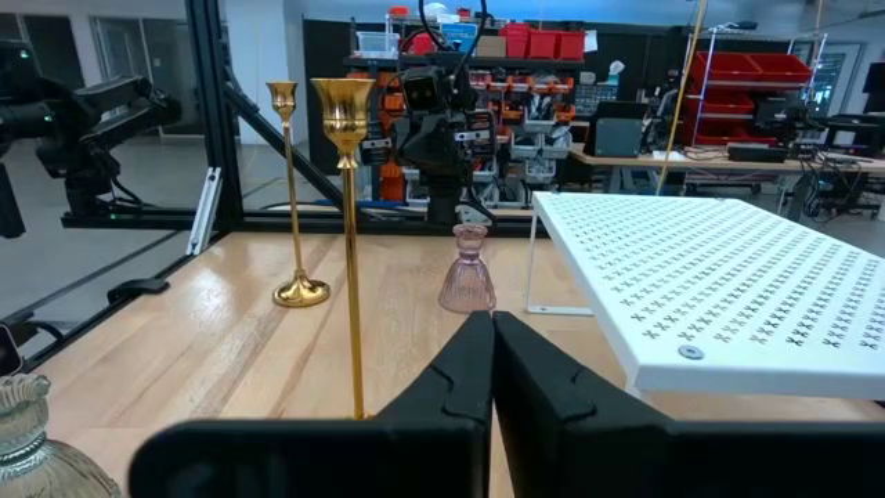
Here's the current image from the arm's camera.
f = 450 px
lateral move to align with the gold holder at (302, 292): Left 17.7 centimeters.
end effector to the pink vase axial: 36.2 centimeters.
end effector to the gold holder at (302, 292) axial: 37.3 centimeters.
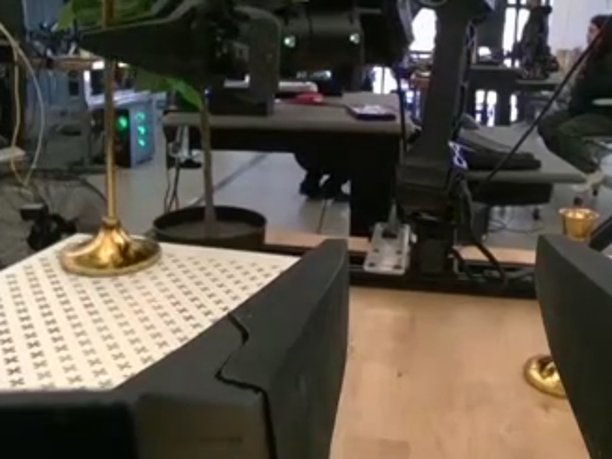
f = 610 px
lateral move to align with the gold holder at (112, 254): Left 19.6 centimeters.
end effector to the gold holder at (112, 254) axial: 26.7 centimeters.
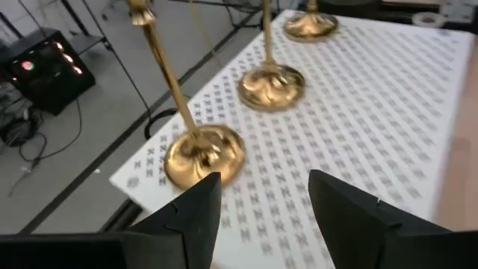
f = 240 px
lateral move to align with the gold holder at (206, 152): Left 3.6 centimeters.
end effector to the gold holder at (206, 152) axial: 6.9 centimeters.
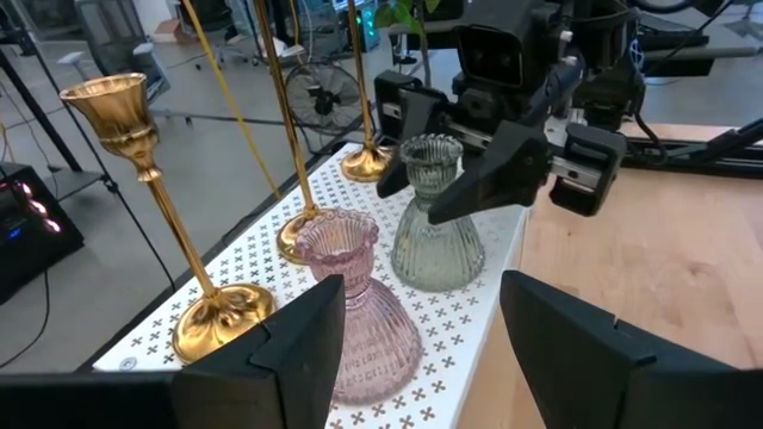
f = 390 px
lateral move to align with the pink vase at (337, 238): Left 3.2 centimeters.
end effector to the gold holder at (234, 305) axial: 11.4 centimeters.
